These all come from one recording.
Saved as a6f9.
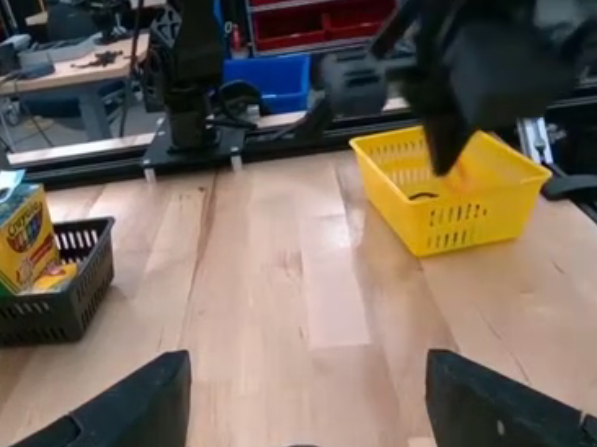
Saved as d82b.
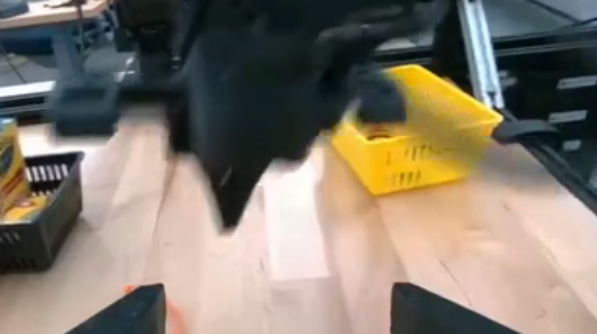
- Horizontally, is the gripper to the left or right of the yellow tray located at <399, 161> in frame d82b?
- left
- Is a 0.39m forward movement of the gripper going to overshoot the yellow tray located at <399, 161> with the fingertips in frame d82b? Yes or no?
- yes
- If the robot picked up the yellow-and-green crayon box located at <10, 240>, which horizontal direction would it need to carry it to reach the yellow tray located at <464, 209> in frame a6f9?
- right
